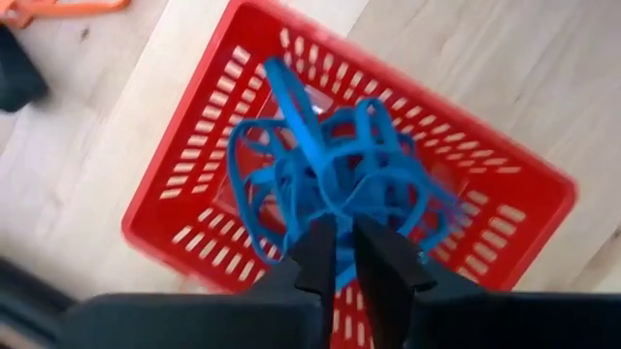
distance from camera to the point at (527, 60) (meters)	0.167
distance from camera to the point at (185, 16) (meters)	0.171
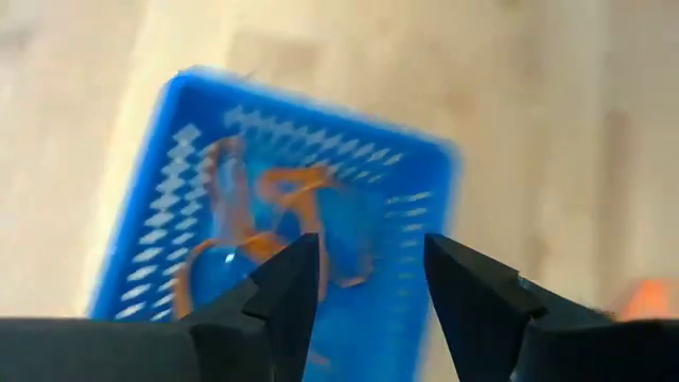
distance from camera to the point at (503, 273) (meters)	0.076
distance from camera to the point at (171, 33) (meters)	0.182
